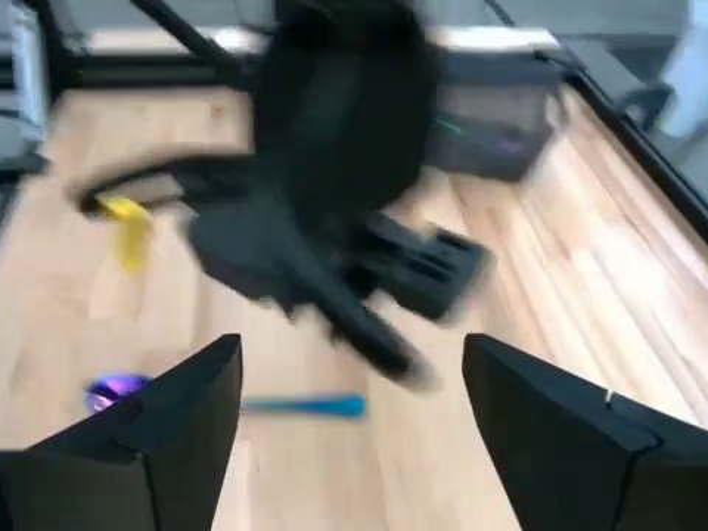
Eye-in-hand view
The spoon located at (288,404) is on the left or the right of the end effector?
The spoon located at (288,404) is positioned to the gripper's left.
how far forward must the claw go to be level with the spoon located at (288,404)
Along the tool axis, the spoon located at (288,404) sits beyond the tool tip by 21.1cm.
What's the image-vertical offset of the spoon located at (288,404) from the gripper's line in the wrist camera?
According to the wrist camera, the spoon located at (288,404) sits relative to the claw's center line at 17.1cm down.
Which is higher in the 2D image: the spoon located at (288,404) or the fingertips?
In the 2D image, the fingertips appear higher than the spoon located at (288,404).
